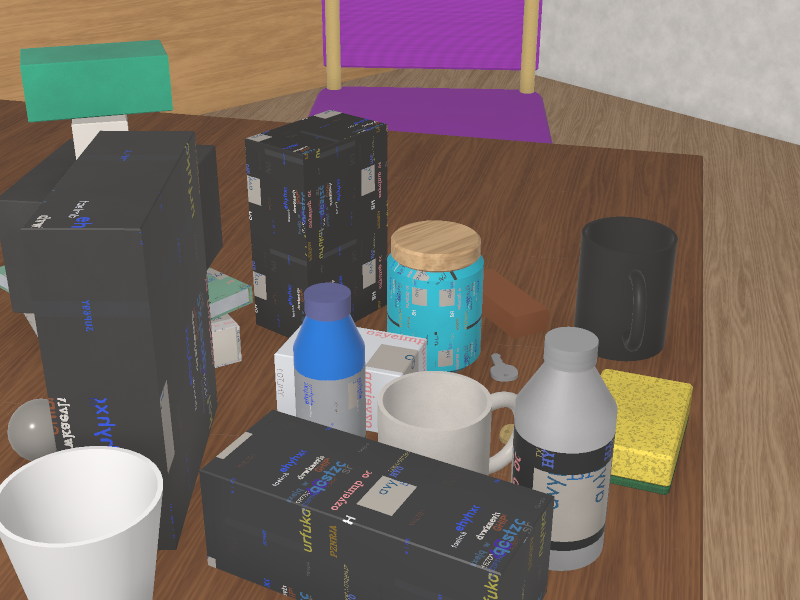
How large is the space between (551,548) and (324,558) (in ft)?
0.453

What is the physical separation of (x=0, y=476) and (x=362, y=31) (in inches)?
60.36

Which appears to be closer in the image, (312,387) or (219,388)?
(312,387)

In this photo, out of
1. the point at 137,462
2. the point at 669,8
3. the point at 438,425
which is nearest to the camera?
the point at 137,462

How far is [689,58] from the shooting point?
350.0 centimetres

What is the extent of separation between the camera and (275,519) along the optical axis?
61.2 cm

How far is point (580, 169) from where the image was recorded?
1284mm

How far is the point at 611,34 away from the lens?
370.0 centimetres

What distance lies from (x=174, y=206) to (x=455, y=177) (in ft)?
2.090

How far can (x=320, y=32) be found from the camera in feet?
12.381

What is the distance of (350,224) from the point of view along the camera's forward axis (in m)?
0.894

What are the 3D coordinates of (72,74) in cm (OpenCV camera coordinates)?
(-23.8, -16.4, 79.5)

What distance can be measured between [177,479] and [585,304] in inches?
14.52

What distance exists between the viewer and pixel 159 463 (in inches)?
25.24

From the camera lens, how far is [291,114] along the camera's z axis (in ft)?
11.693

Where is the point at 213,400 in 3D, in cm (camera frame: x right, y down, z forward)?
(-13.6, 7.3, 79.9)

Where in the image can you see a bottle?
(330, 362)
